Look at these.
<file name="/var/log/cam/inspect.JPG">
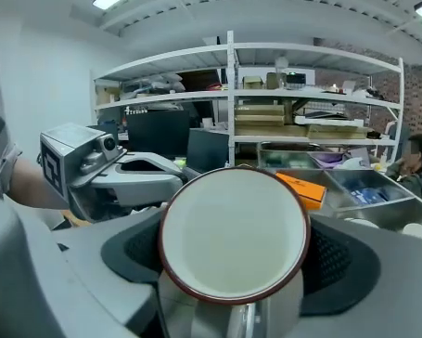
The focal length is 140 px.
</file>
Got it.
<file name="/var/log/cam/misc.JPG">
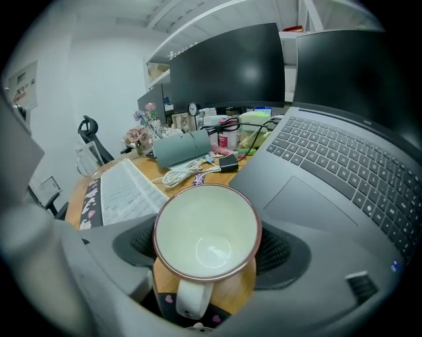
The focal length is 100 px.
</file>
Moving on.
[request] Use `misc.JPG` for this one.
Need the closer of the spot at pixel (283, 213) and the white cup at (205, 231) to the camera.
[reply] Should be the white cup at (205, 231).
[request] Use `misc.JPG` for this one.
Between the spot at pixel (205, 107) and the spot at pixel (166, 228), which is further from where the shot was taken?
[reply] Looks like the spot at pixel (205, 107).
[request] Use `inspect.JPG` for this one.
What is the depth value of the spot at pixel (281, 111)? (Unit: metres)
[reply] Close to 1.030 meters.
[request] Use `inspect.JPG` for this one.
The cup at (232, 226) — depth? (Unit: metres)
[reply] Looks like 0.082 meters.
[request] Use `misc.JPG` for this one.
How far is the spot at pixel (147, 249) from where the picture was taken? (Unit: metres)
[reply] The spot at pixel (147, 249) sits about 0.069 meters away.
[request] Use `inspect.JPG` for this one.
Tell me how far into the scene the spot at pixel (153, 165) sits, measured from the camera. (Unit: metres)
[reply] Looks like 0.189 meters.
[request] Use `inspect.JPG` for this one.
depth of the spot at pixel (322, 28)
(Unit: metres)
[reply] Somewhere near 0.897 meters.
